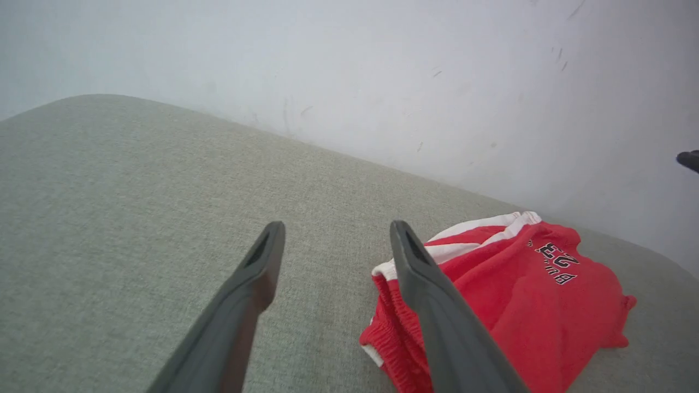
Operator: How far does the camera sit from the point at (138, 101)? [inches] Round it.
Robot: It's 14 inches away.
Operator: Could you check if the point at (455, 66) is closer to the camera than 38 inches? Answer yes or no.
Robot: Yes
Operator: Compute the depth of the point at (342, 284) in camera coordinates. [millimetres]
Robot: Looks like 210 millimetres.
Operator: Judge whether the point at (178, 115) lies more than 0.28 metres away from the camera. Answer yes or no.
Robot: Yes
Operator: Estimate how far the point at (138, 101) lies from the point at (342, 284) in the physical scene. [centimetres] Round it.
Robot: roughly 39 centimetres
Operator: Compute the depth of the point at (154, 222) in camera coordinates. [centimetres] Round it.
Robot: The point at (154, 222) sits about 21 centimetres away.
